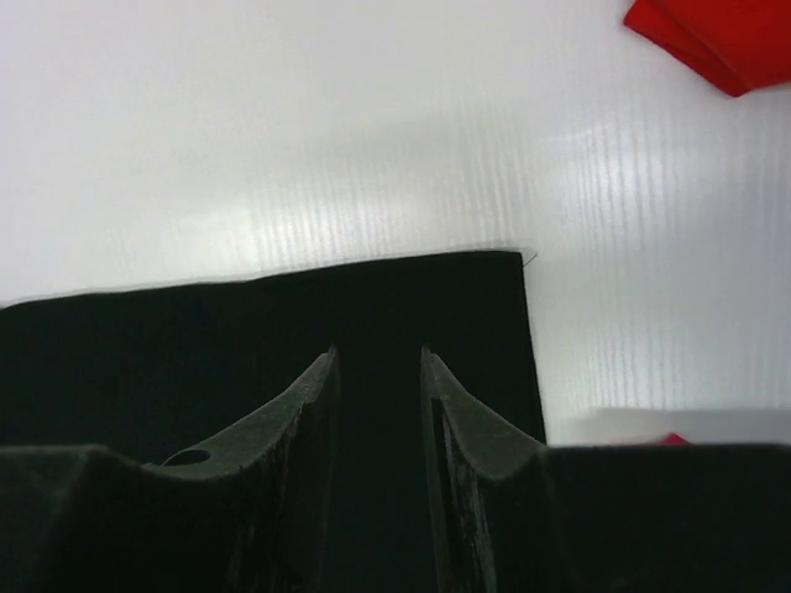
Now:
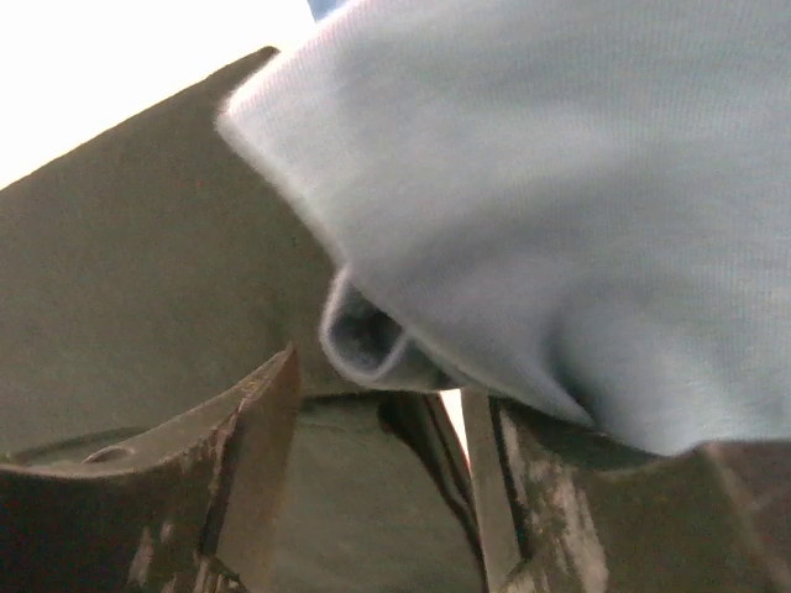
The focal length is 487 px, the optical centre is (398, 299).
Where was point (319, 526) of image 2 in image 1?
out of view
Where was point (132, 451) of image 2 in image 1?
on the gripper
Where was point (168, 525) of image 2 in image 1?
on the gripper
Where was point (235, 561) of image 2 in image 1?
on the gripper
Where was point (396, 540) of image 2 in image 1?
out of view
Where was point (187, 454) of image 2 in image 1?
on the gripper
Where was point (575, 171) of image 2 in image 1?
out of view
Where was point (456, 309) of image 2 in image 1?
out of view
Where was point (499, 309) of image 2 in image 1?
out of view
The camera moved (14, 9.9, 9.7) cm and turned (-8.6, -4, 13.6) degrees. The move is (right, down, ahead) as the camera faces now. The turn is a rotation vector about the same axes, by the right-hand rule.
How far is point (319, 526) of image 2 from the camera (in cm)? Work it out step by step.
Match in image 1: out of view, so can't triangulate
Depth by eye: about 22.6 cm
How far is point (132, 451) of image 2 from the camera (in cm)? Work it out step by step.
Match in image 1: it moves with the camera, so can't triangulate
Depth by eye: about 7.8 cm
